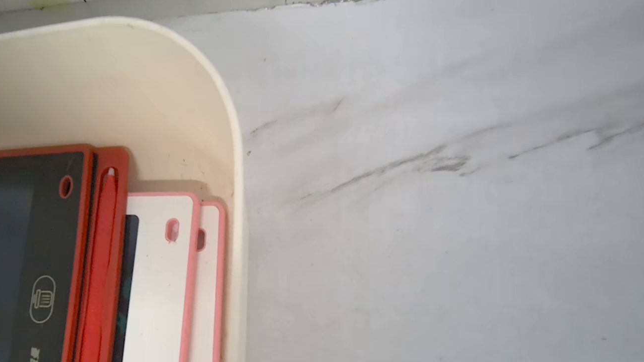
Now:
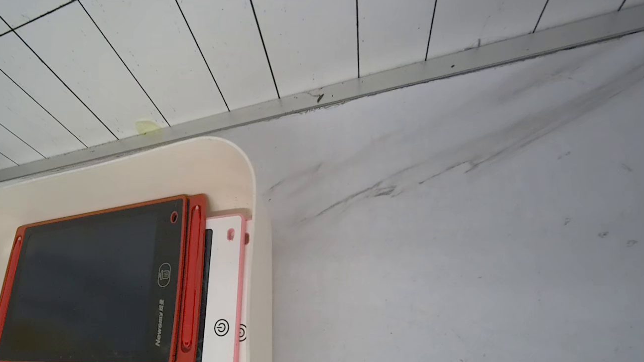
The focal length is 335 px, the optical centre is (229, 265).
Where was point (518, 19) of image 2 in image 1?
out of view
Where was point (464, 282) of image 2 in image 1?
[577, 343]
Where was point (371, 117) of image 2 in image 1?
[432, 29]
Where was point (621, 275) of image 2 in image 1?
out of view
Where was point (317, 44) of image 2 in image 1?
out of view
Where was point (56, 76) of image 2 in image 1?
out of view
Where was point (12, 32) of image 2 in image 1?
out of view
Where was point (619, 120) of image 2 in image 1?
out of view
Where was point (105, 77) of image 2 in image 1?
out of view
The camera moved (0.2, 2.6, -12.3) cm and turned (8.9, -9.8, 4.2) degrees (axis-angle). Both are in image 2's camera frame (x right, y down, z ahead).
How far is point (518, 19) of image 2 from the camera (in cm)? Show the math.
Match in image 1: out of view, so can't triangulate
Estimated depth: about 26.6 cm
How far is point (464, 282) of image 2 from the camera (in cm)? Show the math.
Match in image 1: (577, 343)
Lens distortion: small
With the camera's turn undone = (577, 343) rotated by (-8.9, 9.8, -4.2) degrees = (758, 391)
Disparity in x = 758 - 464 = 294 px
Pixels from centre = 758 - 229 = 529 px
Depth = (focal length * move right - pixels from centre * move ahead) / disparity = (335 * 0.2 - 529 * (-12.3)) / 294 = (67 - (-6506.7)) / 294 = 6573.7 / 294 = 22.4 cm
